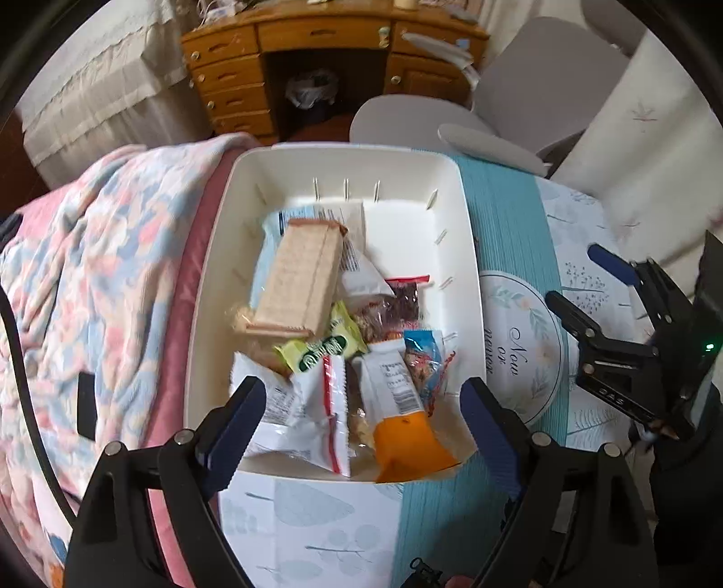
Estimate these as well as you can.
Please verify whether the lens is less than 10 centimeters from the pale blue-and-white packet @ x=271, y=226. Return a boolean.
false
Are the camera and the dark red-topped pouch separated by more than 68 centimeters? Return a boolean.
false
Let me check the distance from pixel x=360, y=464 to pixel x=277, y=438. (Unit: cm)
7.7 centimeters
Determine the distance from pixel x=335, y=473 to pixel x=437, y=165. (Unit: cm)
31.7 centimeters
Looking at this photo, is pixel x=328, y=136 or the white-and-orange packet farther from where the picture was taken?
pixel x=328, y=136
Is a white bin in the frame? Return a boolean.
true
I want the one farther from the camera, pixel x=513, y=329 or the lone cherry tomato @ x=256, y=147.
no lone cherry tomato visible
